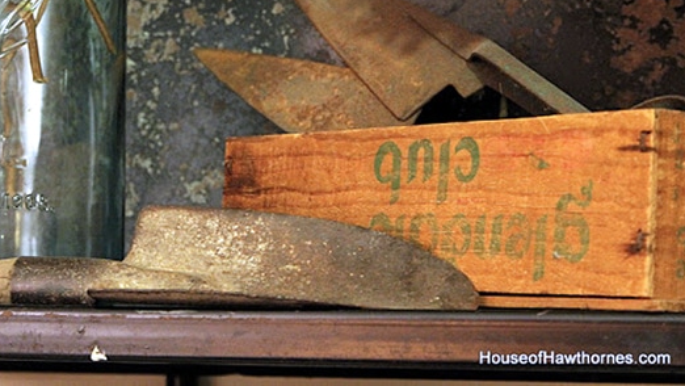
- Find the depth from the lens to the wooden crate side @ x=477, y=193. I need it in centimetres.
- Estimated at 83.0 cm.
